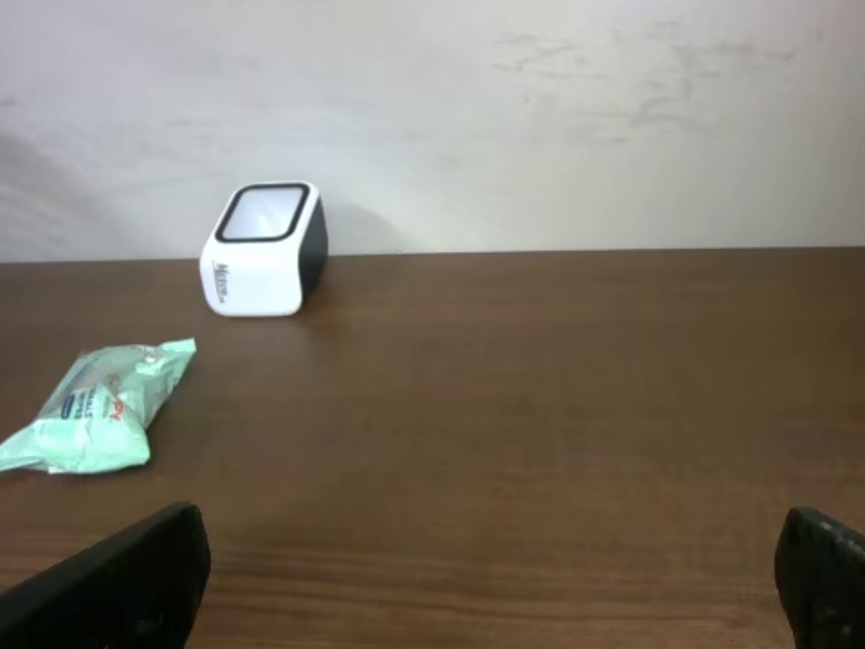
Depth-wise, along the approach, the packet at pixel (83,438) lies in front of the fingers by 21 cm.
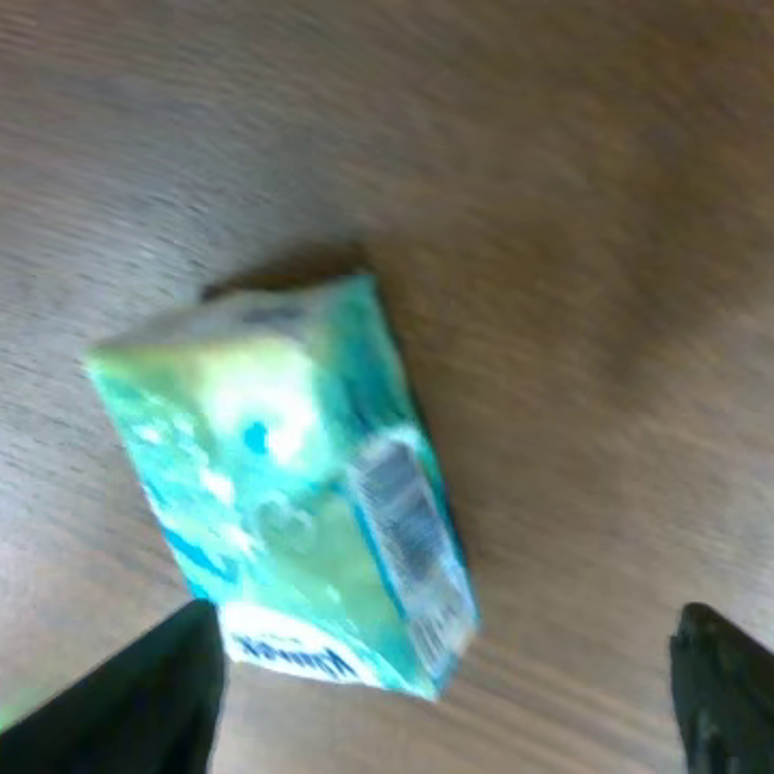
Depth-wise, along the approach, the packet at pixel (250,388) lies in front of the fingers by 2 cm.
